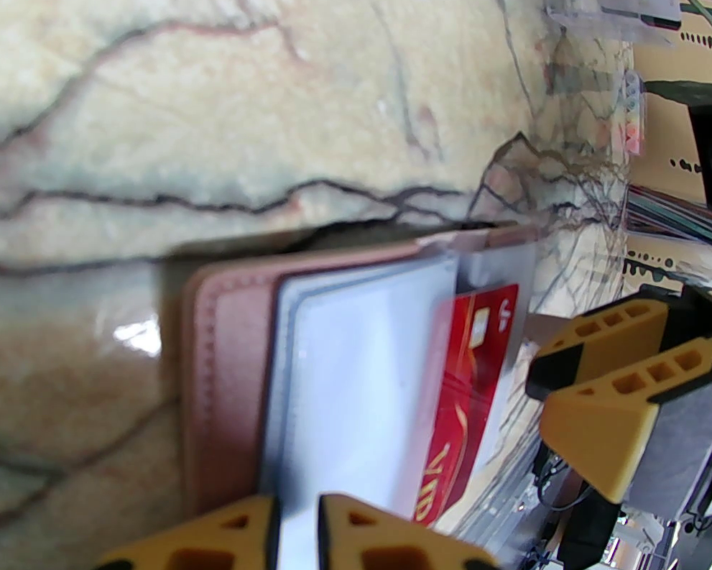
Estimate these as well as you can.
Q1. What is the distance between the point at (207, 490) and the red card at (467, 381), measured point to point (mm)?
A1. approximately 84 mm

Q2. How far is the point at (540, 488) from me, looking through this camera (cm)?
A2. approximately 40.2 cm

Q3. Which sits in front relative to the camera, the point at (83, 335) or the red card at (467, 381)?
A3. the point at (83, 335)

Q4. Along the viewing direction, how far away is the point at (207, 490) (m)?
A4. approximately 0.079 m

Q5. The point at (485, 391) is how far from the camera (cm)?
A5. approximately 15.2 cm

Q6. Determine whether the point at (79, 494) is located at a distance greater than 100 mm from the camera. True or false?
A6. false

